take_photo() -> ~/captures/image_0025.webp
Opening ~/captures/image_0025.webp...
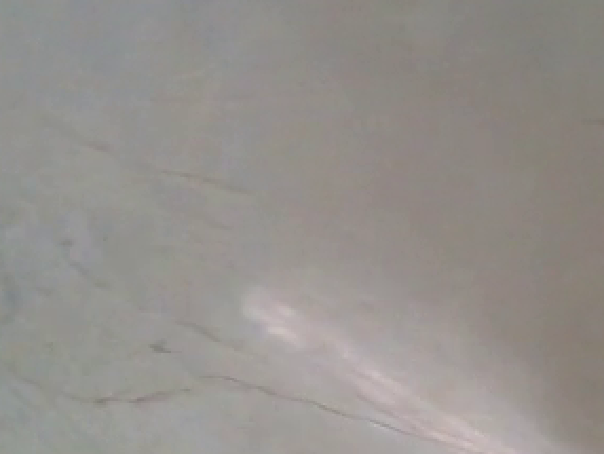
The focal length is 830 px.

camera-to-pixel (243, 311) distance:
14.0 cm
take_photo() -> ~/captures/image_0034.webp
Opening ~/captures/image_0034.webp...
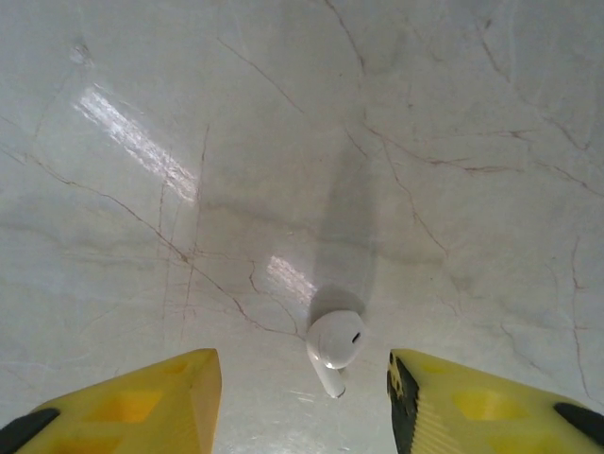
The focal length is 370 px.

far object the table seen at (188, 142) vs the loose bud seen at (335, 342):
The loose bud
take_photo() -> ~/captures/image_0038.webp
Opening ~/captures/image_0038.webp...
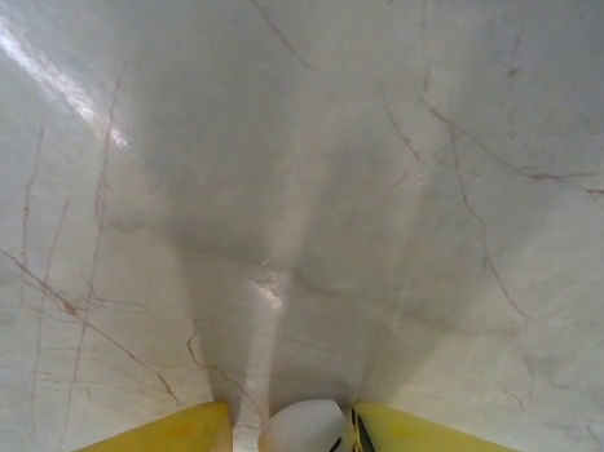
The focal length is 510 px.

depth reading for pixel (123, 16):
5.6 cm
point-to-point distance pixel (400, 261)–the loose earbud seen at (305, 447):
3.8 cm
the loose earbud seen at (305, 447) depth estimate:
8.7 cm
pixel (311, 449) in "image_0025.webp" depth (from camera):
13.8 cm
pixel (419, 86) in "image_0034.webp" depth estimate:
8.1 cm
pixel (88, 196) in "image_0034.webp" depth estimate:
9.6 cm
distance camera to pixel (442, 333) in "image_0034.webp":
11.1 cm
